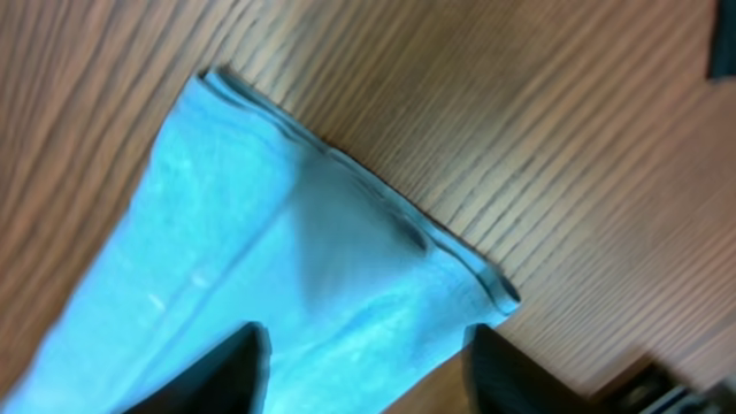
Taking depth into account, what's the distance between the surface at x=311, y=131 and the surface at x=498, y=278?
13.3cm
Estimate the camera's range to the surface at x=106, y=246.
18.9cm
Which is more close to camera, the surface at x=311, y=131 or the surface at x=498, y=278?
the surface at x=311, y=131
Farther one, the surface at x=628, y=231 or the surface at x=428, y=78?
the surface at x=628, y=231
